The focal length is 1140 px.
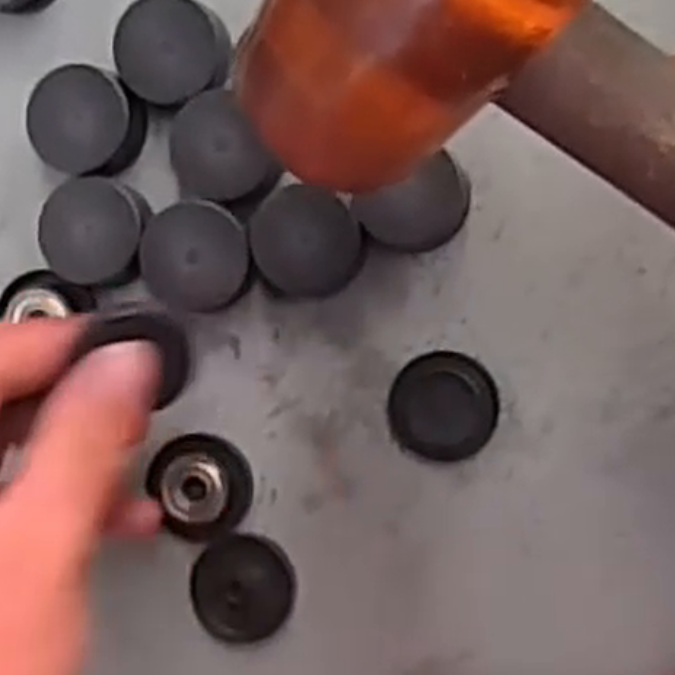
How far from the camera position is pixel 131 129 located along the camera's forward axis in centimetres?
35.5

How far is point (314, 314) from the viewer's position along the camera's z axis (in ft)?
1.161

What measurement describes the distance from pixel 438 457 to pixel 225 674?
101 millimetres

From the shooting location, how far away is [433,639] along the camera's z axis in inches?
13.70

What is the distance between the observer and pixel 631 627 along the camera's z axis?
33.3 centimetres

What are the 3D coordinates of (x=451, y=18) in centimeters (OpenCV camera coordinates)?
(2.2, -6.2, 22.1)

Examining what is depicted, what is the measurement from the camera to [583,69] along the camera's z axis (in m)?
0.228

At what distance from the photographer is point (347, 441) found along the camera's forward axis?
352 millimetres

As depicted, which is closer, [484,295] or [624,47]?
[624,47]

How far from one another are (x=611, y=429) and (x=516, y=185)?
78 millimetres

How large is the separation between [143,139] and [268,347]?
7.6 cm

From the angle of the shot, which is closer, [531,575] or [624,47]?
[624,47]

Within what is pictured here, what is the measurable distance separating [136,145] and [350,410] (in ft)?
0.346

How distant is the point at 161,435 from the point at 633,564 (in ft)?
0.498

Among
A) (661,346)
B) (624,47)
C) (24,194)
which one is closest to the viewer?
(624,47)

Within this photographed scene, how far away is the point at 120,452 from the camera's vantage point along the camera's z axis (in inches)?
11.76

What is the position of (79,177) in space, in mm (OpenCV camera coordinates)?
(-79, -49, 356)

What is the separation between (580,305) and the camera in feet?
1.092

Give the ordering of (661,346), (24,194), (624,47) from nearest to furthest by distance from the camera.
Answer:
1. (624,47)
2. (661,346)
3. (24,194)

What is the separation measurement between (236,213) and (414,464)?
93 mm

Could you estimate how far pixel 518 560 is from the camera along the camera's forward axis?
1.110 ft

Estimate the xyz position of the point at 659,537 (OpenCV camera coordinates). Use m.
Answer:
(0.096, 0.059, 0.331)

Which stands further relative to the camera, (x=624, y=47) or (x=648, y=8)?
(x=648, y=8)
